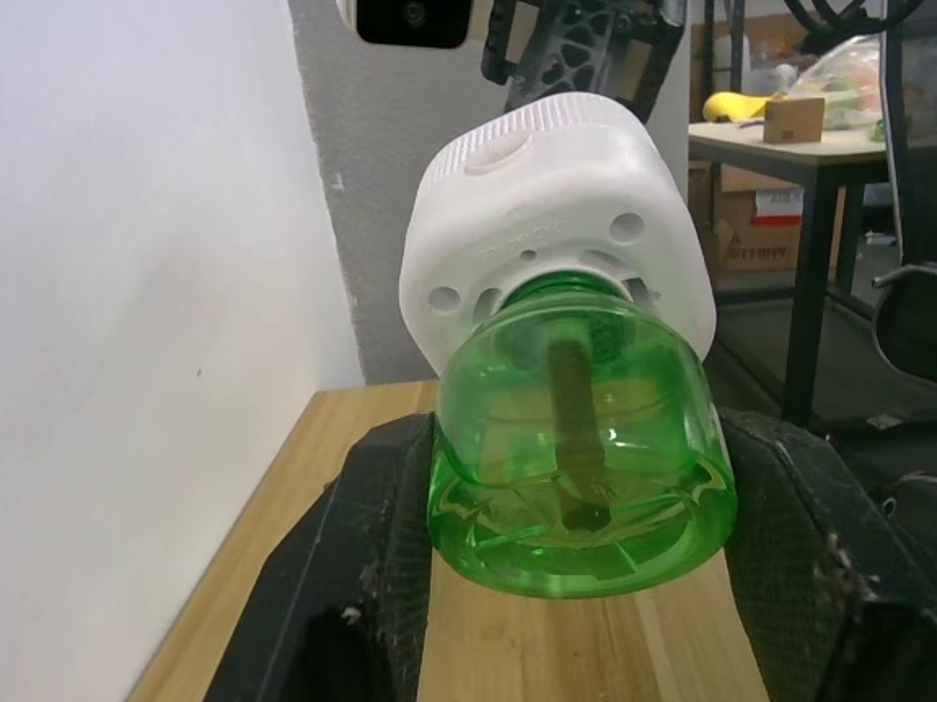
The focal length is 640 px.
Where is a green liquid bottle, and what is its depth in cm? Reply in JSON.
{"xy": [584, 484], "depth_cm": 8.3}
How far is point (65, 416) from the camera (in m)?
0.27
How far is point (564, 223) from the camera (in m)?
0.10
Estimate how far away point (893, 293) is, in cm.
92.6
